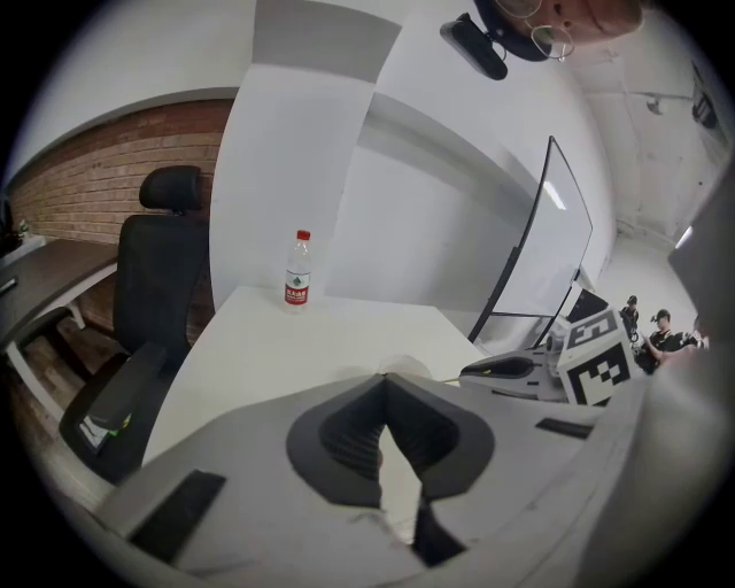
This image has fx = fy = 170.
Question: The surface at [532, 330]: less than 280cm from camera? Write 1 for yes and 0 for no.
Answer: 1

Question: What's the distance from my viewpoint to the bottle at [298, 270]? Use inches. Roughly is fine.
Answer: 16

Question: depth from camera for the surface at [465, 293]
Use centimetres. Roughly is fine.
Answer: 103

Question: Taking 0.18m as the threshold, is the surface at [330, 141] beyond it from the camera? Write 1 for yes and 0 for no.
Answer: 1

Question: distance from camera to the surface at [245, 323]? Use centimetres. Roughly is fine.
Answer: 36

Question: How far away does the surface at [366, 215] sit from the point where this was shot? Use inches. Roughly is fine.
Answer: 26

